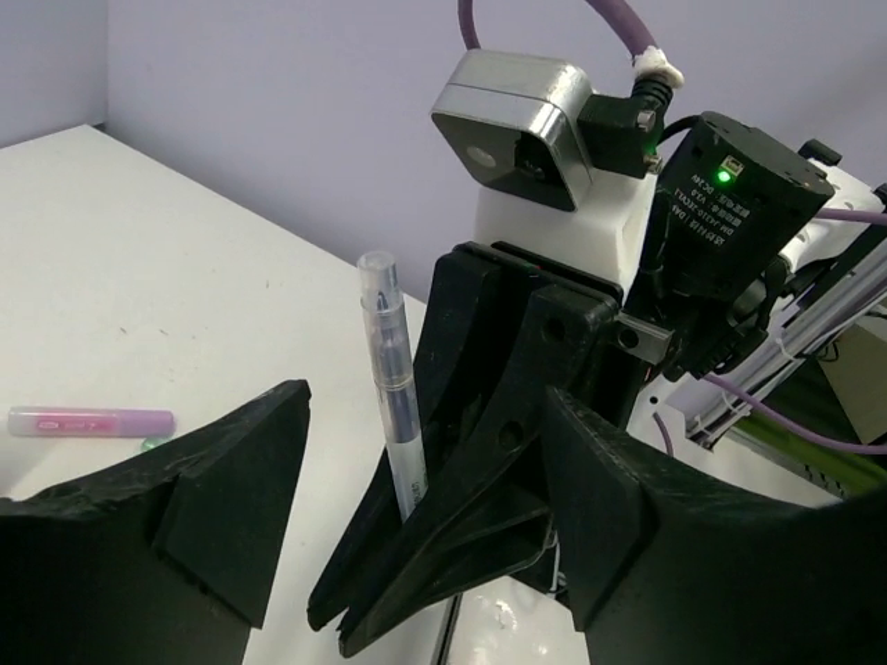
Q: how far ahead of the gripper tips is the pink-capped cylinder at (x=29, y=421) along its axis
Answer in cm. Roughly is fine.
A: 13 centimeters.
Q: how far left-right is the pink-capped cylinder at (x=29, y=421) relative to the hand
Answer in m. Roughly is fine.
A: Left 0.32 meters.
